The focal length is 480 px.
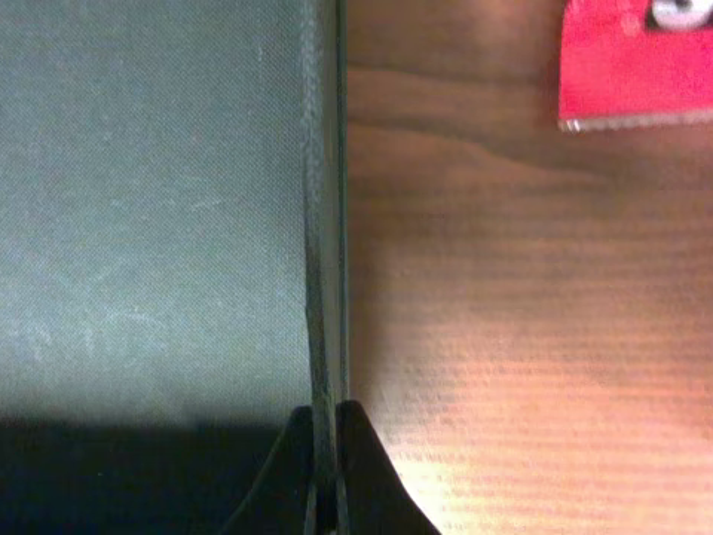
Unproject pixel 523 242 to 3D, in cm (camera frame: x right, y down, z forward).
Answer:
(4.6, -0.7, 13.8)

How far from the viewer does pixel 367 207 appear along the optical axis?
137mm

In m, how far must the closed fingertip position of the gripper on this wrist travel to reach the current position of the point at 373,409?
0.05

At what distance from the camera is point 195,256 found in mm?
140

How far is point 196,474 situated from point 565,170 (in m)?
0.14

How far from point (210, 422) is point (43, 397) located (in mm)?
57

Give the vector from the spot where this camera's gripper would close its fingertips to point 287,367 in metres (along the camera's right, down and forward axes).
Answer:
(-0.013, -0.004, 0.049)

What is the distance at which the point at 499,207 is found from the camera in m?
0.14

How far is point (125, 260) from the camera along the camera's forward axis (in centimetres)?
14.1

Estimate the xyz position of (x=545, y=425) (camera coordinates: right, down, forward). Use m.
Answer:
(0.055, 0.046, 0.146)

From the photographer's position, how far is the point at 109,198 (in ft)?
0.45

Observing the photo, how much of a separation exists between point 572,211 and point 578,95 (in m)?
0.03

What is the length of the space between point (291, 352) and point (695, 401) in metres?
0.12

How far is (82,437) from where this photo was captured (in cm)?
15.2

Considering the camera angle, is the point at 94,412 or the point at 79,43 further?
the point at 94,412

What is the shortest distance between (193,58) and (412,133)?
0.210 feet

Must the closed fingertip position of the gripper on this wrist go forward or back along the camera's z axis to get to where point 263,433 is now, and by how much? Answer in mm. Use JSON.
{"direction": "forward", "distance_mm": 52}

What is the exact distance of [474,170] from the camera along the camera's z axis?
135 mm

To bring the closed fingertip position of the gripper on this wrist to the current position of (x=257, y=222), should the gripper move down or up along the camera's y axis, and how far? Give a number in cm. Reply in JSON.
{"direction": "up", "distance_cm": 4.7}

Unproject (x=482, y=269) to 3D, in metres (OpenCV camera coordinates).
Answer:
(0.035, 0.001, 0.139)

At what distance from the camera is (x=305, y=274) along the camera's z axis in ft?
0.45

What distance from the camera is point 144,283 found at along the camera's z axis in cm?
14.2

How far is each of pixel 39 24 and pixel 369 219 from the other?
109 millimetres
